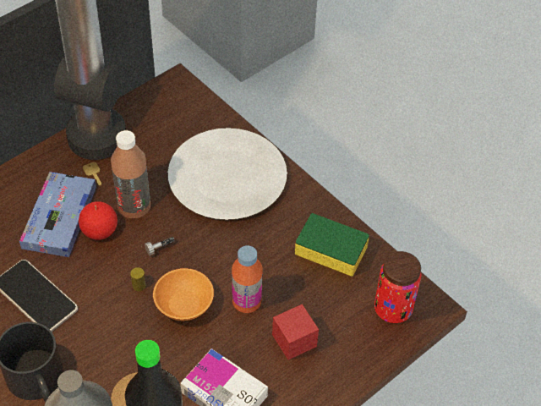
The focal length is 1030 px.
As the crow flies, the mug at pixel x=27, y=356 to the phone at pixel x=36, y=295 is 0.11 m.
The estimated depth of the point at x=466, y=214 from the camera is 2.70 m.
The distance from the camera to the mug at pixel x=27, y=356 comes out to 1.62 m.
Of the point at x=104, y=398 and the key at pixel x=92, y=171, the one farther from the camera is the key at pixel x=92, y=171.
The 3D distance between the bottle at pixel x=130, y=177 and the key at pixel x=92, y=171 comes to 0.17 m.
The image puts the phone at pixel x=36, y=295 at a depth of 1.69 m.
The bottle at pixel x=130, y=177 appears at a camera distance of 1.71 m.
